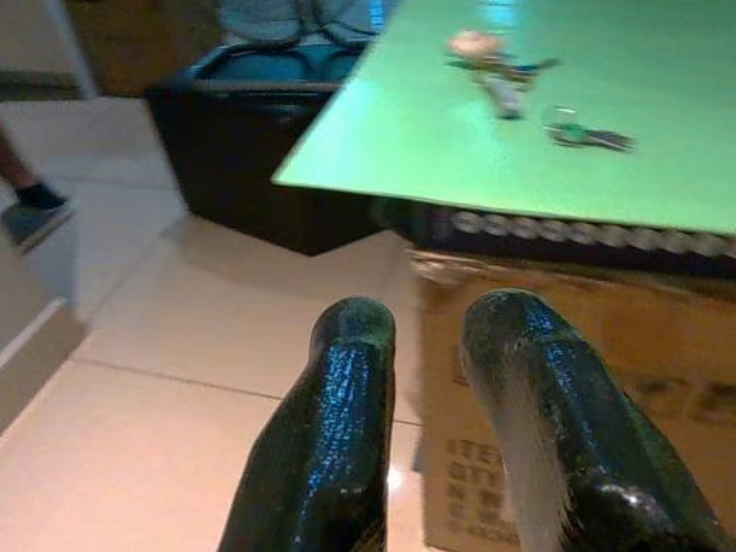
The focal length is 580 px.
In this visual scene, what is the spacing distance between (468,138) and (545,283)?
0.11 m

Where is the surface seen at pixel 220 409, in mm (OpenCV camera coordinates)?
(-230, 209, 914)

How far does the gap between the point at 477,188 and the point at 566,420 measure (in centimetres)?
29.9

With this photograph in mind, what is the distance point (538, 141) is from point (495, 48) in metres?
0.13

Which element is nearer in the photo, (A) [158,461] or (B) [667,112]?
(B) [667,112]

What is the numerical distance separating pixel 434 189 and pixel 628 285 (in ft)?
0.45

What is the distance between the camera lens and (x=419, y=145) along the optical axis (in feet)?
1.29

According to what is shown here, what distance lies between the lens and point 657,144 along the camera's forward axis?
0.38 metres

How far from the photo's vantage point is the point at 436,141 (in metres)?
0.39

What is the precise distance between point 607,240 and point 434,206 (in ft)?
0.36

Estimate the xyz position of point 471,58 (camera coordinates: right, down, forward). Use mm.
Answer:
(85, -178, 472)

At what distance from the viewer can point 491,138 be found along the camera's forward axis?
393mm

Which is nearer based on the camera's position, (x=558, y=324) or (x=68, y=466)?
(x=558, y=324)

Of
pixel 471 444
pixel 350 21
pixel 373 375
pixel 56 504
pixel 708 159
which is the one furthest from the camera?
pixel 350 21

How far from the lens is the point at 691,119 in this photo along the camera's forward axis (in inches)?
15.65

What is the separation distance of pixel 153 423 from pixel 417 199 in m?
0.72

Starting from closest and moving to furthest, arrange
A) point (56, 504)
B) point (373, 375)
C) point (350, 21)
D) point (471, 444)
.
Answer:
point (373, 375) → point (471, 444) → point (56, 504) → point (350, 21)

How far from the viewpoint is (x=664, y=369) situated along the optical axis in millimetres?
398

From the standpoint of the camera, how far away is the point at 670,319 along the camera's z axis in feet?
1.20

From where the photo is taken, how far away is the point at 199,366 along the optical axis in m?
0.98

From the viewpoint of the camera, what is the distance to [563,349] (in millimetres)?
75

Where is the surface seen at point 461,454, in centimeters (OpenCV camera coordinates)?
(9.0, 17.2, 54.7)

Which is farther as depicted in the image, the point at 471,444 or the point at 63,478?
the point at 63,478
